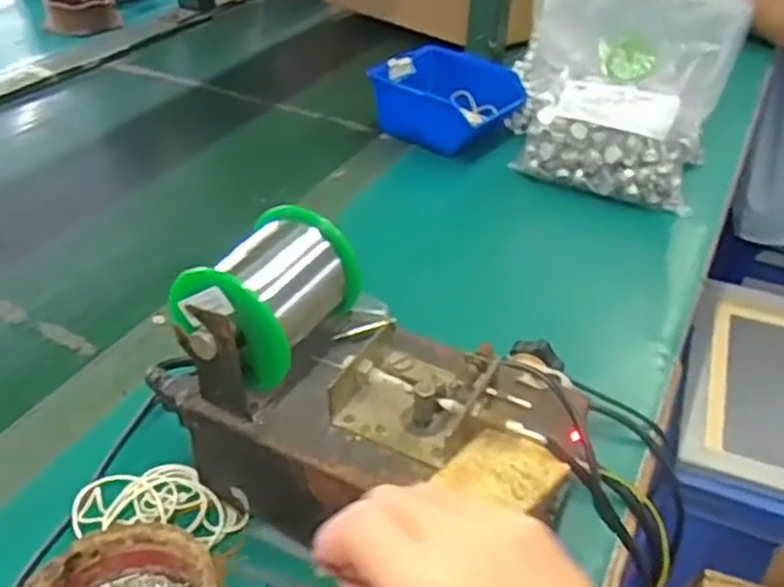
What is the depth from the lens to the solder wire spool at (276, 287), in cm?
39.3
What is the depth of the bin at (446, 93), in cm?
81.2
